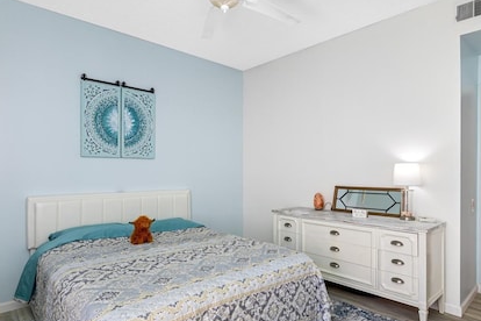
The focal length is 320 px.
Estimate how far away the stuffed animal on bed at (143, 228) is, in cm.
294.2
